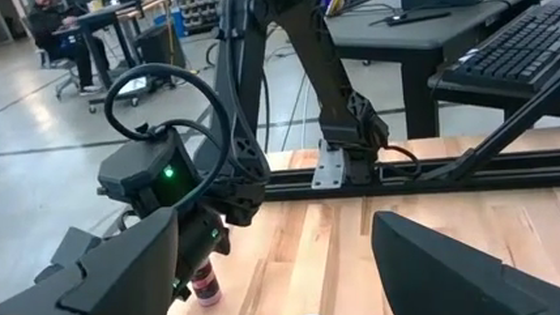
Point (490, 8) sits 1002 mm from the camera.
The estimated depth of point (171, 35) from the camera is 4521 mm.
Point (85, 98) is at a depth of 4696 mm.
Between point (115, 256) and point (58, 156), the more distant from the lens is point (58, 156).
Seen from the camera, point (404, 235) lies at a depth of 93 mm.
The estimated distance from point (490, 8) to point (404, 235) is 1074 mm.
